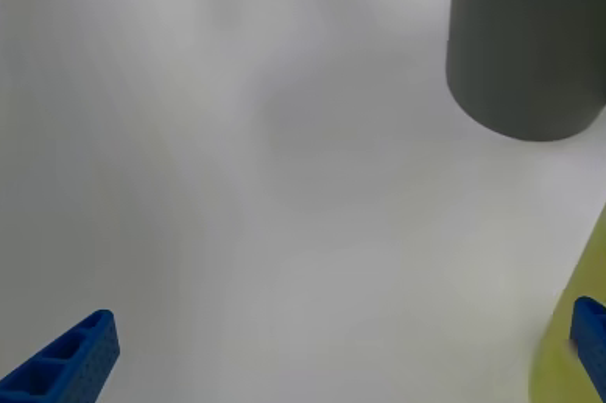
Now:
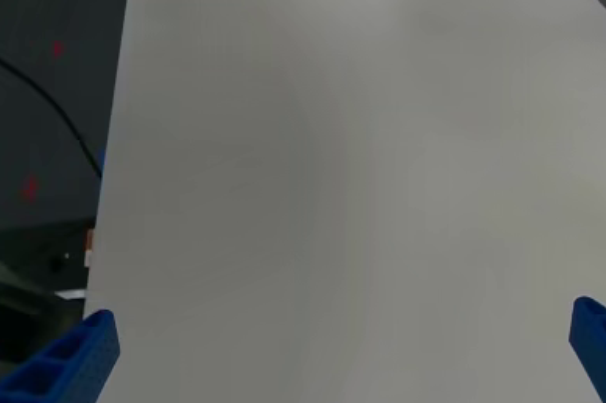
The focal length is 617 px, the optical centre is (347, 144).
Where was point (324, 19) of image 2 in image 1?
[182, 117]
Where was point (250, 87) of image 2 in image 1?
[97, 194]
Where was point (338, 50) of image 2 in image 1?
[194, 151]
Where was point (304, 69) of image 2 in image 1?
[157, 172]
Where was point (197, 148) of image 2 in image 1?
[34, 264]
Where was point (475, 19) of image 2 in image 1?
[334, 118]
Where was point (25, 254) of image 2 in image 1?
out of view
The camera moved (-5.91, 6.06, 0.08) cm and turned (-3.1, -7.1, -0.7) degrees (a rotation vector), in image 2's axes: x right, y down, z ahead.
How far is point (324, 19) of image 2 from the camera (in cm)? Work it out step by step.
In image 1: (182, 117)
Lens distortion: small
With the camera's turn undone = (182, 117) rotated by (3.1, 7.1, 0.7) degrees = (262, 83)
Disparity in y = 83 - 19 = 64 px
Pixels from centre = 83 - 144 = -61 px
Depth = (focal length * move down - pixels from centre * move ahead) / disparity = (617 * 6.06 - (-61) * 0.08) / 64 = (3739.02 - (-4.88)) / 64 = 3743.9 / 64 = 58.5 cm
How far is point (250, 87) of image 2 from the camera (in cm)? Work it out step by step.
In image 1: (97, 194)
Lens distortion: small
With the camera's turn undone = (97, 194) rotated by (3.1, 7.1, 0.7) degrees = (182, 157)
Disparity in y = 157 - 87 = 70 px
Pixels from centre = 157 - 144 = 13 px
Depth = (focal length * move down - pixels from centre * move ahead) / disparity = (617 * 6.06 - 13 * 0.08) / 70 = (3739.02 - 1.04) / 70 = 3737.98 / 70 = 53.4 cm
